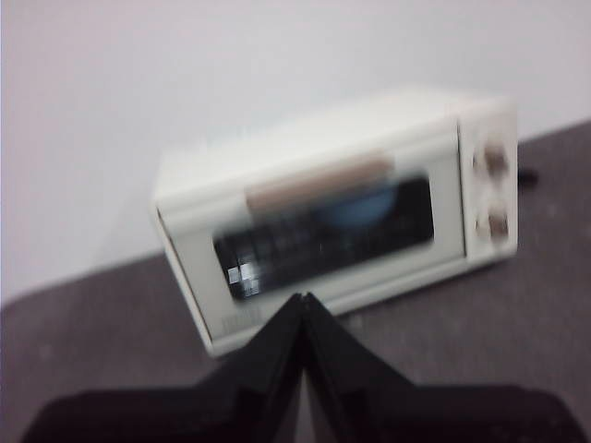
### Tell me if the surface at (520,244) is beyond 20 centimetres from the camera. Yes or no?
Yes

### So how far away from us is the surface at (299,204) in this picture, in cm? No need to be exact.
41 centimetres

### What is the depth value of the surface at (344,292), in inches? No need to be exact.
18 inches

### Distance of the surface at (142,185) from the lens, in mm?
744 millimetres

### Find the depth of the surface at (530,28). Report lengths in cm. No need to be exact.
79 centimetres

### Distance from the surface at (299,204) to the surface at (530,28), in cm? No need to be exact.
68 centimetres

